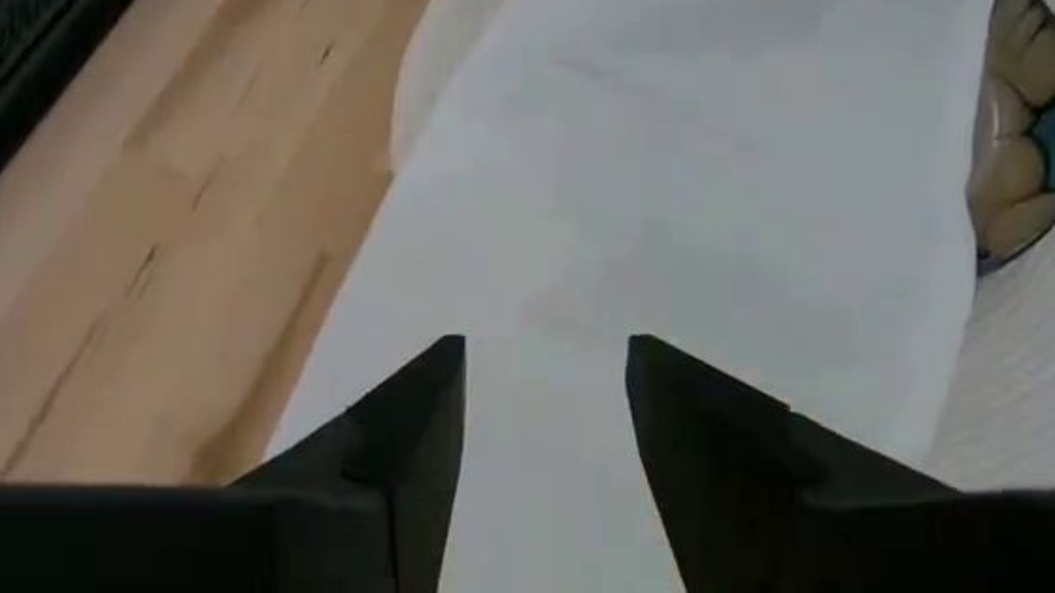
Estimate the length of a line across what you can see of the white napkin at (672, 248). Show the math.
Real size ~ 26.1 cm
Opposite edges: (373, 224), (972, 273)
Apparent size = sqrt((972 - 373)**2 + (273 - 224)**2) = 601 px
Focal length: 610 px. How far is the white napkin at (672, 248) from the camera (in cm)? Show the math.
Distance from the camera = focal length * real size / apparent size = 610 * 26.1 / 601 = 26.5 cm
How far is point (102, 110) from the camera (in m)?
0.323
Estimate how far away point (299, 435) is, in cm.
25.0
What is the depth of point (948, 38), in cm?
29.9
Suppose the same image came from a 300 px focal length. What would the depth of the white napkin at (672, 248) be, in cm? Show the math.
Distance from the camera = focal length * real size / apparent size = 300 * 26.1 / 601 = 13.0 cm
